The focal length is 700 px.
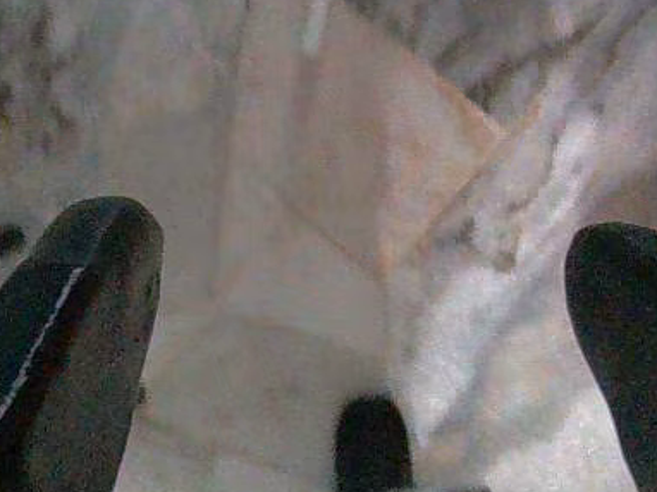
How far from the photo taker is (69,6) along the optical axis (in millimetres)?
702

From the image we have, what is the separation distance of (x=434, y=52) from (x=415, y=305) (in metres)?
0.257

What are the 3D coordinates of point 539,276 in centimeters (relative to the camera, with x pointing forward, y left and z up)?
(66.9, -20.1, -2.8)

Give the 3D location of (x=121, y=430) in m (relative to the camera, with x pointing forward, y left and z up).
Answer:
(0.086, 0.025, -0.023)

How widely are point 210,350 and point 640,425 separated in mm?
593

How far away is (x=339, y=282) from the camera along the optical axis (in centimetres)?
66.5

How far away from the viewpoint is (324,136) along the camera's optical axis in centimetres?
68.3

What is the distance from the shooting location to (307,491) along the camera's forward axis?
0.639m

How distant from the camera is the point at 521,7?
0.707 metres

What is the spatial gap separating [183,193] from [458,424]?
1.109 feet

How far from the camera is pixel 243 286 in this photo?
663 mm

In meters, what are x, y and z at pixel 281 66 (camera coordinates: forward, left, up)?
(0.693, 0.049, 0.182)

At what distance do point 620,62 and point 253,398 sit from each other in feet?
1.625

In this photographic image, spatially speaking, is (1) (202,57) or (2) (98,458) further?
(1) (202,57)

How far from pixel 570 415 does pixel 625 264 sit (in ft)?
2.004

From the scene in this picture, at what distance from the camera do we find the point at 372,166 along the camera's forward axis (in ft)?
2.230

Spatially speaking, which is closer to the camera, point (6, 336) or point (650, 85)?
point (6, 336)

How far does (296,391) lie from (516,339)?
0.694 feet

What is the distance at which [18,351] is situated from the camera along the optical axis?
0.063 meters

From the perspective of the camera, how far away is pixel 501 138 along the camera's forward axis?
27.01 inches

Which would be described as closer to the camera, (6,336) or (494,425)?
(6,336)
